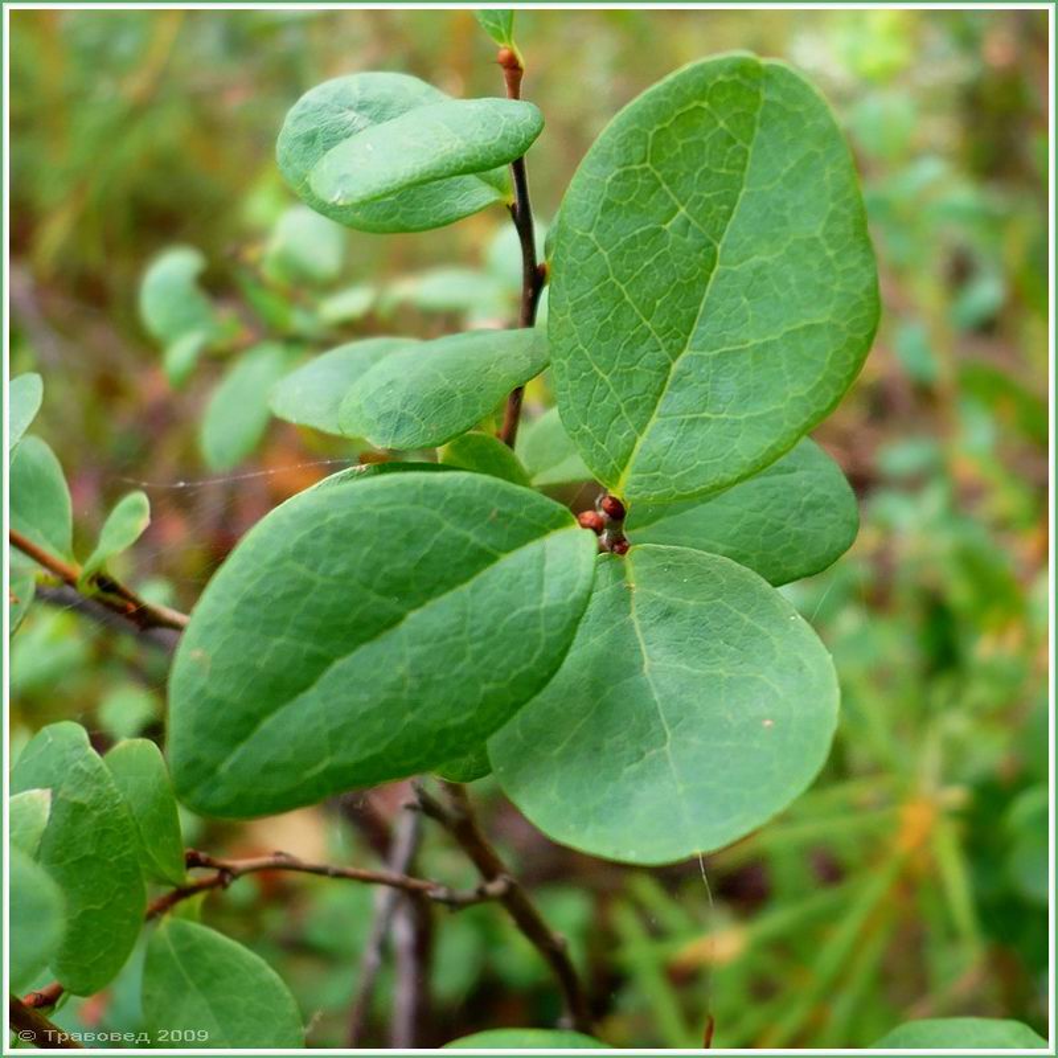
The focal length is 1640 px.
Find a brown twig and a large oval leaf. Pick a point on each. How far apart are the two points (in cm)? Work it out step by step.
Brown twig: at (525, 242), depth: about 9.1 cm
Large oval leaf: at (710, 282), depth: about 8.3 cm
Gap across the image: about 1.0 cm
Depth gap = 9.1 - 8.3 = 0.8 cm
Total distance = sqrt(gap across the image^2 + depth gap^2) = sqrt(1.0^2 + 0.8^2) = 1.3 cm
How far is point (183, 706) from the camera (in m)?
0.076
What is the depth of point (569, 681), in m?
0.083
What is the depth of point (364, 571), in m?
0.078
